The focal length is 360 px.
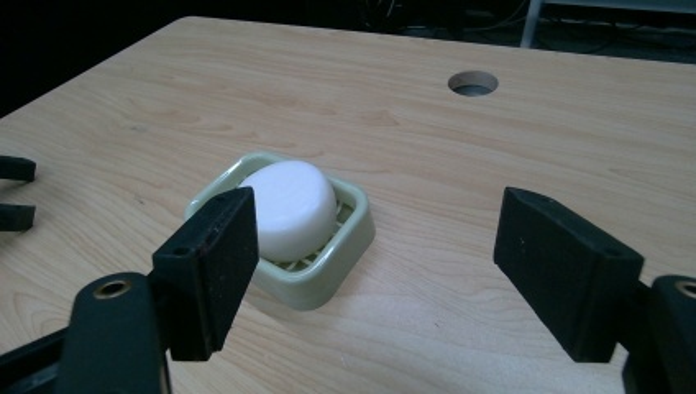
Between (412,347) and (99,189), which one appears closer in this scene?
(412,347)

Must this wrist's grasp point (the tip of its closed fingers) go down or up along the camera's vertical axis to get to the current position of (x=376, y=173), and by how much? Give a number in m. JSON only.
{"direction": "up", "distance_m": 0.029}

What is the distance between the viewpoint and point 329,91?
39.7cm

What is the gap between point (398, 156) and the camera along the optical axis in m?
0.306

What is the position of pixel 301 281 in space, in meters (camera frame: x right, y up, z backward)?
(-0.026, -0.048, -0.204)

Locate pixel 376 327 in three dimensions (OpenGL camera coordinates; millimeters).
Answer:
(18, -76, -210)

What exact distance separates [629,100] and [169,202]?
416 mm

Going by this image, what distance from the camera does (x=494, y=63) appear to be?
1.270ft

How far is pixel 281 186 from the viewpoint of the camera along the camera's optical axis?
0.226 m

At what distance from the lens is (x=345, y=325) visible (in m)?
0.213

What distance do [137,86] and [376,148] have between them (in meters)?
0.367

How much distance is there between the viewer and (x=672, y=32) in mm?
1573

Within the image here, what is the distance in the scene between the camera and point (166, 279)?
6.8 centimetres

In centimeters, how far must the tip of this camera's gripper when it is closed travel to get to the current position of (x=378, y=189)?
17.3

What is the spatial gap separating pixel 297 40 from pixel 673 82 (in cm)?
42.4

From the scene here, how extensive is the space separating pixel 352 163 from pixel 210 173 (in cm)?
13.2

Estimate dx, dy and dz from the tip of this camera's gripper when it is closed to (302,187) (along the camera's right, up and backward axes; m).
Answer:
(-0.036, 0.015, -0.111)

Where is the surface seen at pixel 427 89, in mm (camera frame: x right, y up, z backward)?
(84, 113, -370)

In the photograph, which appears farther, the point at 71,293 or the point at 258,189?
the point at 71,293

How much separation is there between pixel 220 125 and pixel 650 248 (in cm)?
37.9

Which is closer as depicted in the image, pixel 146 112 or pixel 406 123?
pixel 406 123

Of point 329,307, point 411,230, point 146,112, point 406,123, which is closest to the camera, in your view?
point 329,307

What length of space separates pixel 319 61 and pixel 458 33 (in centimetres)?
149.3

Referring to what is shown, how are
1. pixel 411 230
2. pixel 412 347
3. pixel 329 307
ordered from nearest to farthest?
pixel 412 347
pixel 329 307
pixel 411 230

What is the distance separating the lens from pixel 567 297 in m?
0.075

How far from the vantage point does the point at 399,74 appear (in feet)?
1.306

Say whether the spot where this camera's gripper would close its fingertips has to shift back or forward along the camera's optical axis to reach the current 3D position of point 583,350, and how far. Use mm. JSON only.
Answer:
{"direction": "back", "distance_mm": 40}
